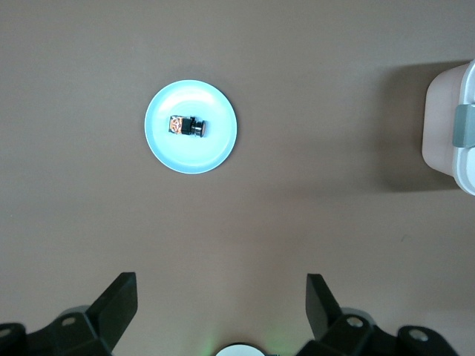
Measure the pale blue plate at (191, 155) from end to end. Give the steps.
Physical span ~ 18.4 cm
Edges: (190, 80), (190, 173)
Span in the image = 173 - 80 = 93 px
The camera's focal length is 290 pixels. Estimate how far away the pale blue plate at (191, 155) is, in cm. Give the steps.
Distance from the camera = focal length * physical span / span in the image = 290 * 18.4 / 93 = 57.4 cm
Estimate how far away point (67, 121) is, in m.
0.59
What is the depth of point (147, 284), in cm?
67.6
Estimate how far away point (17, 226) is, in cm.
64.9
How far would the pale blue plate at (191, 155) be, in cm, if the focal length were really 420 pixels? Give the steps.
Distance from the camera = focal length * physical span / span in the image = 420 * 18.4 / 93 = 83.1 cm
